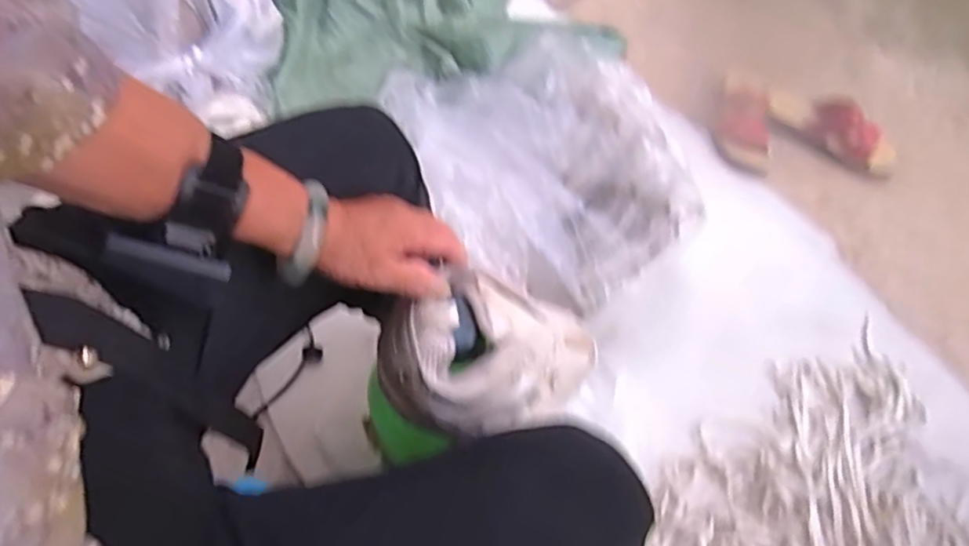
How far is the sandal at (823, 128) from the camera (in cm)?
104.4
